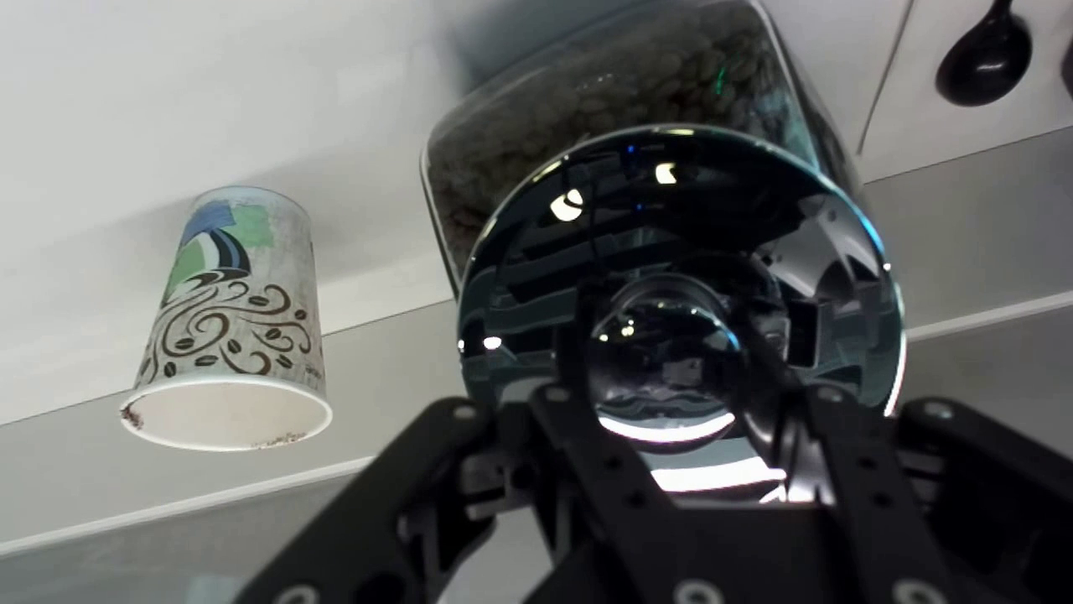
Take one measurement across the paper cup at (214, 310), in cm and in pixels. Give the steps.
Real span: about 13.1 cm
Edges: (201, 196), (230, 451)
Span in the image = sqrt((230 - 201)^2 + (451 - 196)^2) = 257 px
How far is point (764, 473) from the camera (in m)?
0.178
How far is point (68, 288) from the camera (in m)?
0.362
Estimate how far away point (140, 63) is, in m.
0.244
